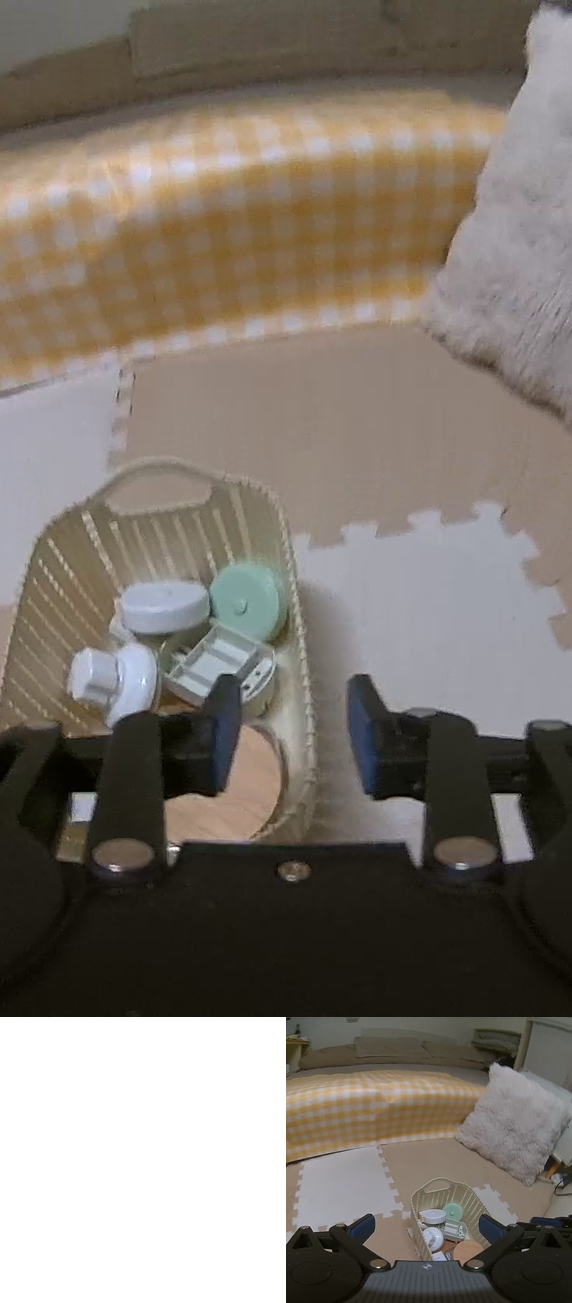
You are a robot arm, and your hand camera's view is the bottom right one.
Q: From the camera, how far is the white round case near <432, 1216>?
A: 0.319 meters
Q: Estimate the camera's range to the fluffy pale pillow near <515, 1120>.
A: 0.485 meters
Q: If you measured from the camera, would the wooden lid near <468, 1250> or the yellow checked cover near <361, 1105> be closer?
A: the wooden lid
